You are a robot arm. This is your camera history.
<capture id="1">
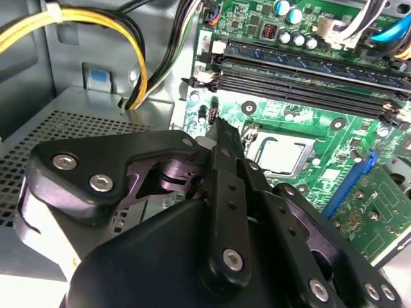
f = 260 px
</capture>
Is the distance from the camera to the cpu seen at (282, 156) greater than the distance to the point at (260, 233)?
yes
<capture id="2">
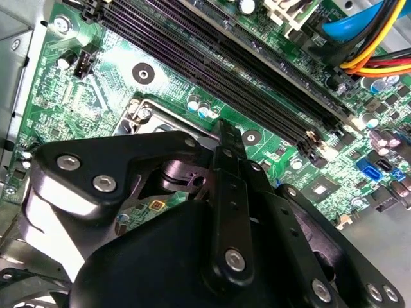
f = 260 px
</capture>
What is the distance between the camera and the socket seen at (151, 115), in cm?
15.0 cm
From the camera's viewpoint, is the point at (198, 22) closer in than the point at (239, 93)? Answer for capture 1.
yes
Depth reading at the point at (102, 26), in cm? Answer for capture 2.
12.3 cm
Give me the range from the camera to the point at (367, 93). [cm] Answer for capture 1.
19.1 cm
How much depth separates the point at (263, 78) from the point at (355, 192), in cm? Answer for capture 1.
4.2 cm
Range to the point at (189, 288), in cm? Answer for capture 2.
6.0 cm
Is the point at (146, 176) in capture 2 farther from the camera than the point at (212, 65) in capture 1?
no
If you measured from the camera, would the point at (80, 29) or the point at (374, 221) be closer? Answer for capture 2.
the point at (80, 29)
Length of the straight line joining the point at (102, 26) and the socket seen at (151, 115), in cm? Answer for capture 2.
5.2 cm
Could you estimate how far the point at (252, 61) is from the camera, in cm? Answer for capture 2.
12.8 cm
